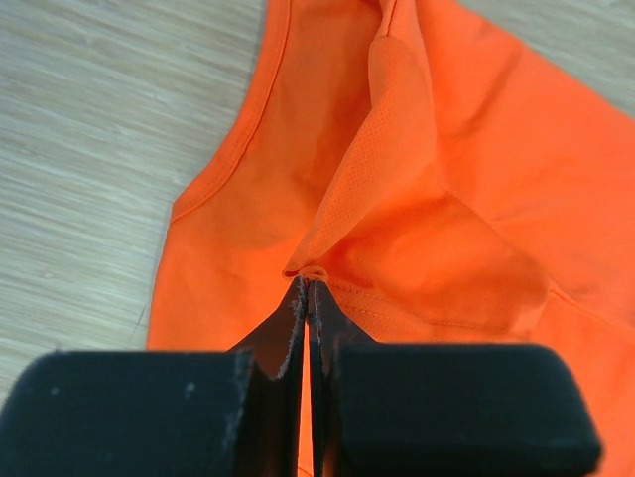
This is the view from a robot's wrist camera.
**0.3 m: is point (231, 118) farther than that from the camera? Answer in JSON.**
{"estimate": false}

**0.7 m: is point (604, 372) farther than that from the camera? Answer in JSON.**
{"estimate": false}

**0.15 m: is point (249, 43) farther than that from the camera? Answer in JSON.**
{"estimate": true}

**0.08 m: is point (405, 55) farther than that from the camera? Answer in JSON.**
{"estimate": true}

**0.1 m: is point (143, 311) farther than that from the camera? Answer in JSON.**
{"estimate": true}

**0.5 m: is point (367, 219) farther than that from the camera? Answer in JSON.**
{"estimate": false}

